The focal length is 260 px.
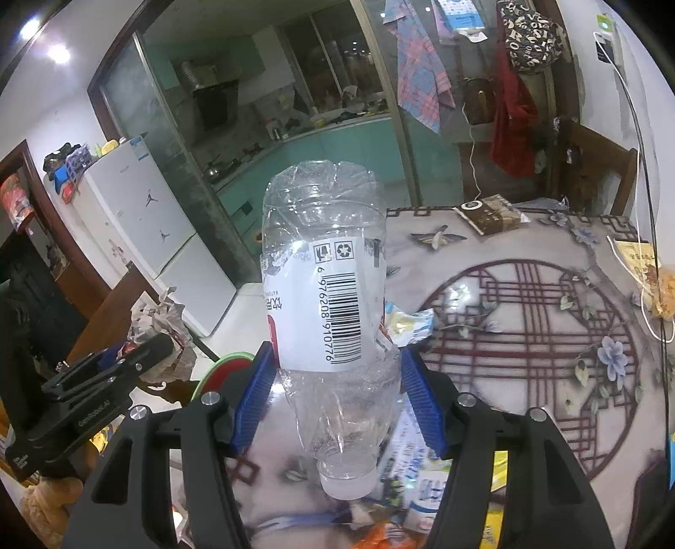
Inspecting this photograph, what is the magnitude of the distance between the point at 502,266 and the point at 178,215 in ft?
5.824

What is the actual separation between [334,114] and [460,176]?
2.127 m

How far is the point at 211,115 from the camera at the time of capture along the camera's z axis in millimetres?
1936

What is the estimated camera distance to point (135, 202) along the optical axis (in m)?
1.128

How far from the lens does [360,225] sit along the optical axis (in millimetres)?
110

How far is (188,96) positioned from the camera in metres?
1.606

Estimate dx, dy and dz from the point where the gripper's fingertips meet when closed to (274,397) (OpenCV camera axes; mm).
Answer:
(-107, 147, 258)

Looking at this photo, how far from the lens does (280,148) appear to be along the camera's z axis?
2.430 m

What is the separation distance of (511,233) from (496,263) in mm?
119

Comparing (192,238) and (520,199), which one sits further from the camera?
(192,238)

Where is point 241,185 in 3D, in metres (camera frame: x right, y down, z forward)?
(-0.810, -0.830, 1.961)

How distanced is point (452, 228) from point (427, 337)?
0.303m

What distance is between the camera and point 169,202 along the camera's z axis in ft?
4.499

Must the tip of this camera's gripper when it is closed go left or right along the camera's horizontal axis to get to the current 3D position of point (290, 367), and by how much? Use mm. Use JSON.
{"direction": "left", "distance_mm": 22}

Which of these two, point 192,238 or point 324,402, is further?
point 192,238

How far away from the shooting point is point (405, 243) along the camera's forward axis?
1.860ft

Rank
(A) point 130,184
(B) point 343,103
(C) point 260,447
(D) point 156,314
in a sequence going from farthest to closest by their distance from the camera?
1. (B) point 343,103
2. (A) point 130,184
3. (C) point 260,447
4. (D) point 156,314

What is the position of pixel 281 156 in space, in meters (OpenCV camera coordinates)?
(-0.604, -1.346, 2.457)

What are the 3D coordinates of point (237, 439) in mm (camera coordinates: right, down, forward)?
(-31, 47, 65)

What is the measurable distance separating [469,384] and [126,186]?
1751 mm

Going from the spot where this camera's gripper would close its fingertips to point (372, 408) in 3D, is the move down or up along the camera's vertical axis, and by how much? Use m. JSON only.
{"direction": "down", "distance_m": 0.019}

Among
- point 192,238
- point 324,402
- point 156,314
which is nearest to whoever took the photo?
point 324,402

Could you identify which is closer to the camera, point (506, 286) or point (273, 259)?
point (273, 259)

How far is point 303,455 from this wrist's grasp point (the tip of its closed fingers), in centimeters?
27.2

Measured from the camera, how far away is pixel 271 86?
7.916ft

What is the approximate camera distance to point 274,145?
2382 mm

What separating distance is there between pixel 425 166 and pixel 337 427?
3.821 ft
